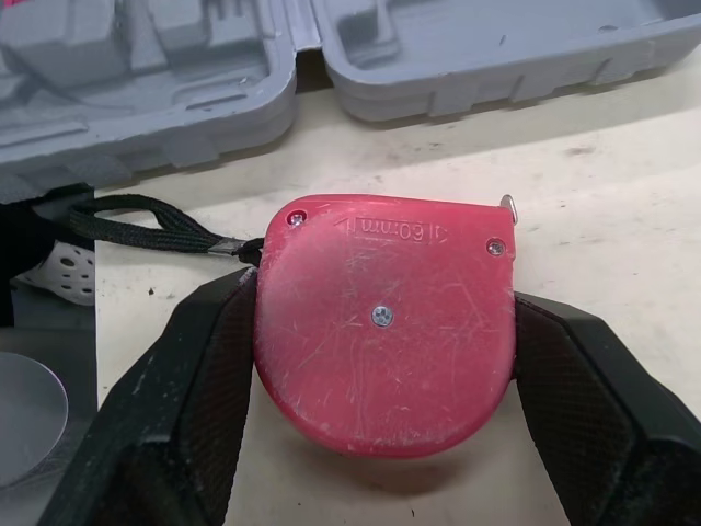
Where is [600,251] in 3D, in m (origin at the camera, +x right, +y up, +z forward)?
(0.069, 0.004, 0.117)

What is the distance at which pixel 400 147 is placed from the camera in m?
0.130

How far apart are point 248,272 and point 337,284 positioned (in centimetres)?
2.1

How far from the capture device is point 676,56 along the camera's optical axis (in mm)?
126

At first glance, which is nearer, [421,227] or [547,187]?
[421,227]

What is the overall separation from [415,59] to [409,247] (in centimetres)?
7.2

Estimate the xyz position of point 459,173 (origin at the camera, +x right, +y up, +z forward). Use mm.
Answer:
(32, 27, 127)

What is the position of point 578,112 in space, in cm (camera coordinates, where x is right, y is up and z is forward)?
(7.2, 4.8, 13.4)

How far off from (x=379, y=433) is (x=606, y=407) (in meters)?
0.039

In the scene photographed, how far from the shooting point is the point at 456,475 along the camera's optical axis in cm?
9.6

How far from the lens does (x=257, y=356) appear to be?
8.8cm

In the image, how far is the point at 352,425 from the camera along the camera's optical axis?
0.270 feet

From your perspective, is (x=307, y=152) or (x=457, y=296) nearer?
(x=457, y=296)

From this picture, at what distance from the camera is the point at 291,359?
0.087 m

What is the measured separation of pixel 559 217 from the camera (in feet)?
0.399

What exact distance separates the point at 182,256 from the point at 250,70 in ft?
0.203

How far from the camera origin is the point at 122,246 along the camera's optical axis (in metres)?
0.121

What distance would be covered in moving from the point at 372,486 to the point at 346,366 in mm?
32

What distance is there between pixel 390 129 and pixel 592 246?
67 millimetres

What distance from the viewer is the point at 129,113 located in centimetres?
13.1
